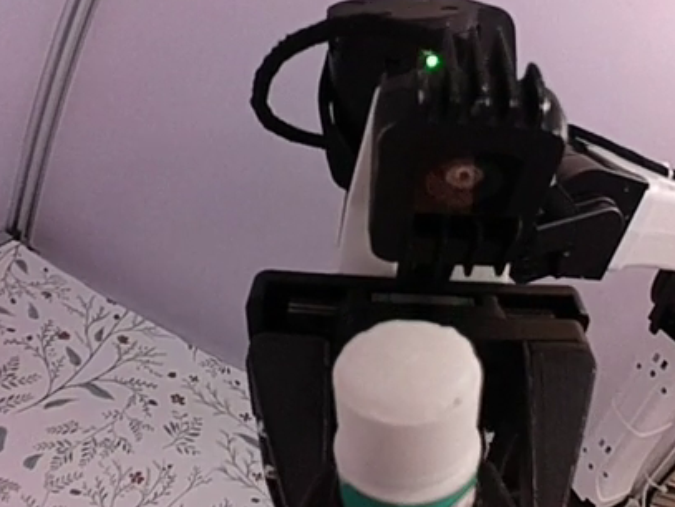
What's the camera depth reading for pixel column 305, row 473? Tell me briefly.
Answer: Pixel column 305, row 473 appears at a camera distance of 12.3 cm.
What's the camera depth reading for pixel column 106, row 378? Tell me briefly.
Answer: Pixel column 106, row 378 appears at a camera distance of 57.6 cm.
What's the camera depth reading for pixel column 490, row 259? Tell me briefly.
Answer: Pixel column 490, row 259 appears at a camera distance of 12.7 cm.
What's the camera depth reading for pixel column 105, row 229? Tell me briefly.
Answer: Pixel column 105, row 229 appears at a camera distance of 73.1 cm.
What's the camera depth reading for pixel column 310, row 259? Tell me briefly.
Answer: Pixel column 310, row 259 appears at a camera distance of 69.9 cm.
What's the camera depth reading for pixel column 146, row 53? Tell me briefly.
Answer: Pixel column 146, row 53 appears at a camera distance of 64.5 cm.
